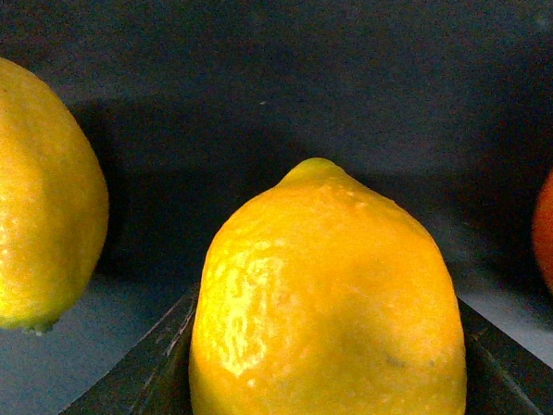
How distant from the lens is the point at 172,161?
15.2 centimetres

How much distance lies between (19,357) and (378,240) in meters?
0.157

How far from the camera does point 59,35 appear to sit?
16.2 cm

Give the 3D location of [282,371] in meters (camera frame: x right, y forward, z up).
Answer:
(0.001, 0.062, -0.028)

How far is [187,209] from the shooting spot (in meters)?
0.150

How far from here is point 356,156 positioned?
0.475 feet

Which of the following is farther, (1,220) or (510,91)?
(510,91)

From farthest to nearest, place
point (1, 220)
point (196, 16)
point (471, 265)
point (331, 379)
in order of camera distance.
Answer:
point (196, 16), point (471, 265), point (1, 220), point (331, 379)

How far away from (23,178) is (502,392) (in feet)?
0.406

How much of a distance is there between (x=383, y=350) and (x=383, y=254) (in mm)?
17

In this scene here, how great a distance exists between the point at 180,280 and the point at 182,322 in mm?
72

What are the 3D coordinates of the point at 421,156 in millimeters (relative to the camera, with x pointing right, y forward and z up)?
(56, 142, 20)

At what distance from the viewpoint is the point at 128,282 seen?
0.488ft

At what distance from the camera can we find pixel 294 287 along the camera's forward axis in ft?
0.218

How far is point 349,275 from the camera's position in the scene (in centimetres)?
6.7

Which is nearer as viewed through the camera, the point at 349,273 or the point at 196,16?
the point at 349,273

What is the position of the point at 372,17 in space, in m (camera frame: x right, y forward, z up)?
(0.039, 0.150, 0.078)

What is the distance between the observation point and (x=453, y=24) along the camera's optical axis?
14.6 centimetres

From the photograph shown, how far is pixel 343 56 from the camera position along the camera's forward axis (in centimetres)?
15.0

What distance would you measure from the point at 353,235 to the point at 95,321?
0.407ft

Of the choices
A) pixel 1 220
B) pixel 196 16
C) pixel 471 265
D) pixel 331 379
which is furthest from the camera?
pixel 196 16

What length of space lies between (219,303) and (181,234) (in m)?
0.083
